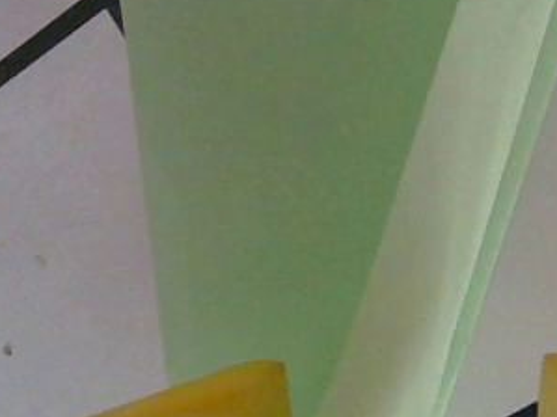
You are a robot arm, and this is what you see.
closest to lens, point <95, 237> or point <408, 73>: point <408, 73>
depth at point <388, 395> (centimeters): 12.2
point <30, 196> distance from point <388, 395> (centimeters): 7.5
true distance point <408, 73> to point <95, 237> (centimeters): 6.5
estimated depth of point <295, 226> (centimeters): 12.4
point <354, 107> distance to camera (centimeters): 11.7
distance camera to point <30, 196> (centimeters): 14.4
